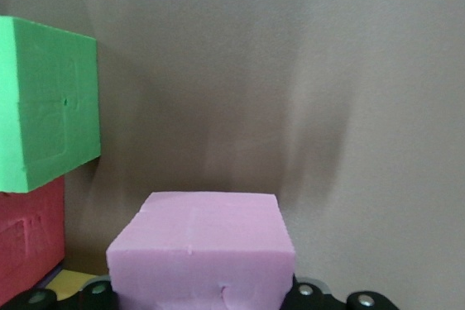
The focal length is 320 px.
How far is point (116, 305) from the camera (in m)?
0.10
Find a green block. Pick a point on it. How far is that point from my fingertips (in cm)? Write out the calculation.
Where the fingertips would meet: at (210, 271), depth ≈ 16.4 cm
Green block: at (32, 121), depth ≈ 11.8 cm
Ahead = object depth - fingertip depth = 11.8 - 16.4 = -4.6 cm
Right of the fingertips ≈ -6.3 cm
Down from the fingertips ≈ -7.3 cm
Total distance = √(ahead² + right² + down²) = √((-4.6)² + (-6.3)² + (-7.3)²) = 10.7 cm
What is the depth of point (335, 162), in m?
0.17
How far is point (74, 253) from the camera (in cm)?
18.6
